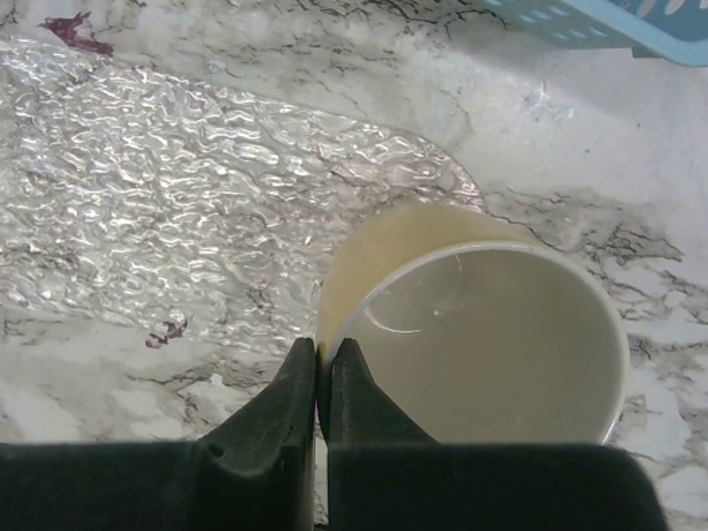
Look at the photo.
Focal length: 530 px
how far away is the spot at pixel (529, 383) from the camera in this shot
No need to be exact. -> 17 cm
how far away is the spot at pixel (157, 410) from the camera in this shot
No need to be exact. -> 27 cm
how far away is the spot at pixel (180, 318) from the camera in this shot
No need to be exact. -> 25 cm
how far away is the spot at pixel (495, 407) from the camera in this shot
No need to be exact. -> 17 cm
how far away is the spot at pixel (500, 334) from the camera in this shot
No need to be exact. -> 18 cm
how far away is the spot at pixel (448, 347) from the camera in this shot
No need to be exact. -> 20 cm
